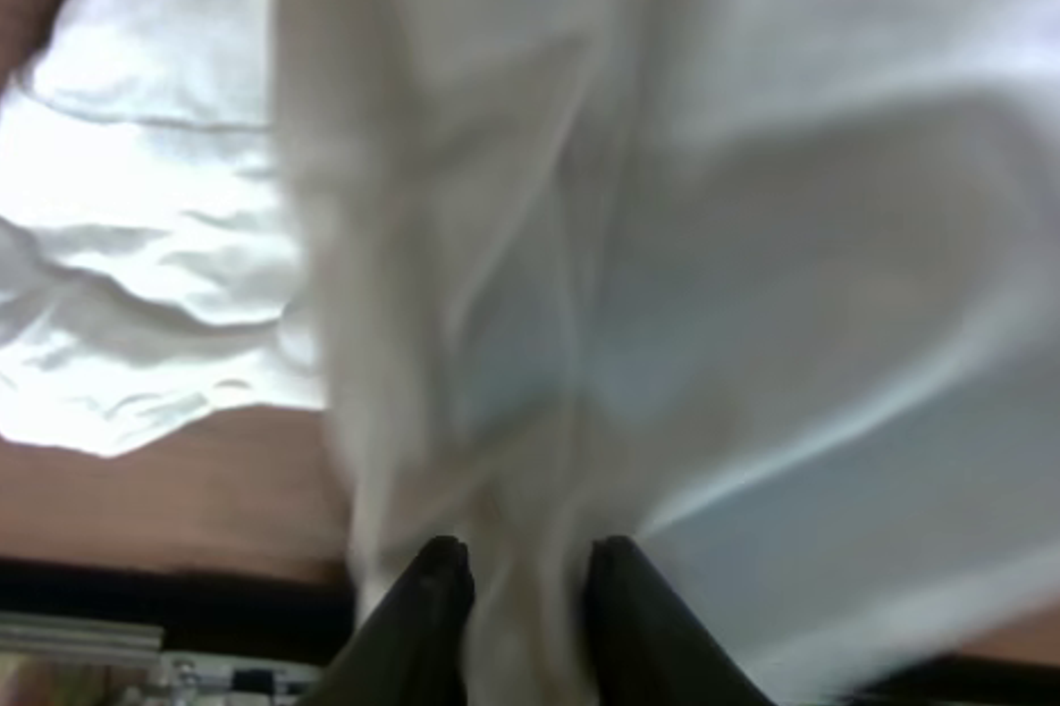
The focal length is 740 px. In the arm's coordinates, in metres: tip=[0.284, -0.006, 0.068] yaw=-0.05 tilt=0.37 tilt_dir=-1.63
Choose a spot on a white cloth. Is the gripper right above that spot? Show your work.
White cloth: pixel (766, 175)
Where the gripper would land: (532, 212)
Error right in the picture ≈ 0.047 m
Error up in the picture ≈ 0.003 m
Picture right, in the arm's axes = (cos(yaw), sin(yaw)) = (cos(-0.05), sin(-0.05)) = (0.999, -0.050)
Picture up, in the arm's axes = (-sin(yaw), cos(yaw)) = (0.050, 0.999)
Move = error right × picture right + error up × picture up = 0.047 × (0.999, -0.050) + 0.003 × (0.050, 0.999) = (0.047, 0.001) m
Target = tip + move = (0.284, -0.006) + (0.047, 0.001) = (0.331, -0.005) m
Length of the move = √(0.047² + 0.001²) = 0.047 m
Lined up (within 0.02 m)? 0.047 ≥ 0.02, so no
